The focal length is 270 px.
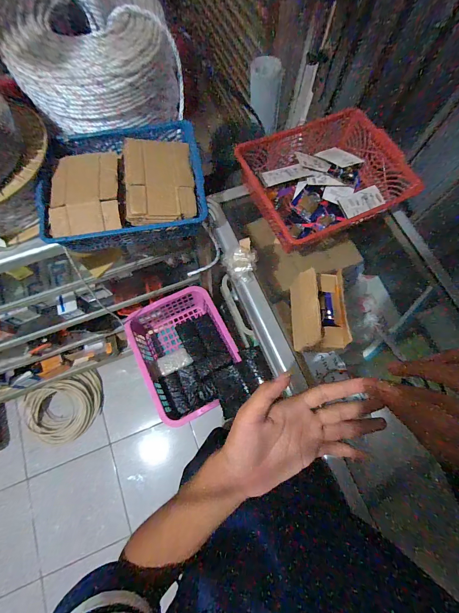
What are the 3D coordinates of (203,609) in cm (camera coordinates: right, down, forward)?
(-2.9, 34.5, 30.7)

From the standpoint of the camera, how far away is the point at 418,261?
54.7 centimetres

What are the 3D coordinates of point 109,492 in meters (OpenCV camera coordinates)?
(-0.568, 0.884, 1.278)

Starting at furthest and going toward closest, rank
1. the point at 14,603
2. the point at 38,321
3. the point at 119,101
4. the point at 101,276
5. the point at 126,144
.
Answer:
1. the point at 14,603
2. the point at 38,321
3. the point at 101,276
4. the point at 126,144
5. the point at 119,101

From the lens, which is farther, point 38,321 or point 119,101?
point 38,321

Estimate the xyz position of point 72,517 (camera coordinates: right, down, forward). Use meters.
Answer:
(-0.723, 0.970, 1.238)

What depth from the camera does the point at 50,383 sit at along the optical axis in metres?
1.256

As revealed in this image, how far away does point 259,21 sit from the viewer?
697 millimetres

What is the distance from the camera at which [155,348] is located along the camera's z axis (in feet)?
3.367

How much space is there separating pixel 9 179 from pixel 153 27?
365 mm

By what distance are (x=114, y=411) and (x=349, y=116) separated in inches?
57.74

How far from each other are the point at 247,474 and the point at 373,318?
20.80 inches

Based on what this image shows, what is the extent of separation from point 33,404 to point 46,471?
30.7cm

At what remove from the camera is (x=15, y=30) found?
45.3 cm

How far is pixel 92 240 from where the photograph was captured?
0.490 m

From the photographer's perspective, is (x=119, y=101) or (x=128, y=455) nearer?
(x=119, y=101)

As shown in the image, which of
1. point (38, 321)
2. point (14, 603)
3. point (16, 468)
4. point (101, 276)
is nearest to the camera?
point (101, 276)

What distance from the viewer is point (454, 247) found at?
1.604ft

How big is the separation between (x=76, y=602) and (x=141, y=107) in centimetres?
71.4

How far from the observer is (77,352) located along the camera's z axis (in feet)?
3.899

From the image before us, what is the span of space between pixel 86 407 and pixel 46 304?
2.140ft

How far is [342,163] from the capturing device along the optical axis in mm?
550

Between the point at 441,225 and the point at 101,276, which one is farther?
the point at 101,276
